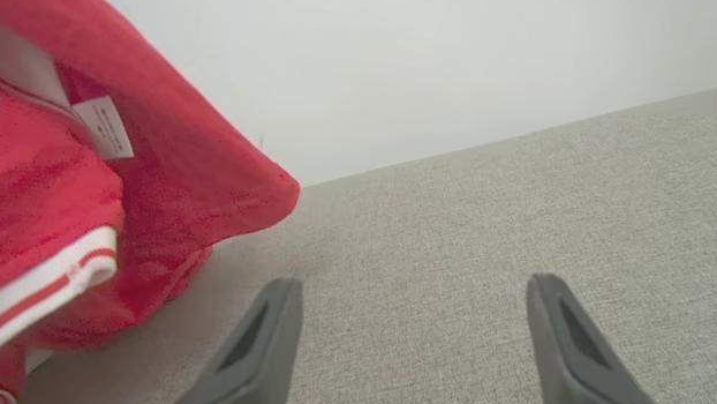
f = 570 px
Give me the range from the camera to point x=404, y=154.
(a) 14.6 cm (b) 62.2 cm (c) 30.1 cm
b

Which one is deeper in the image, point x=616, y=118 or point x=636, y=80?
(a) point x=636, y=80 (b) point x=616, y=118
a

is point x=255, y=267 closer than 17 cm to the camera
(a) No (b) Yes
a

Depth to point x=514, y=322, please.
(a) 23.6 cm (b) 13.4 cm (c) 7.6 cm
a

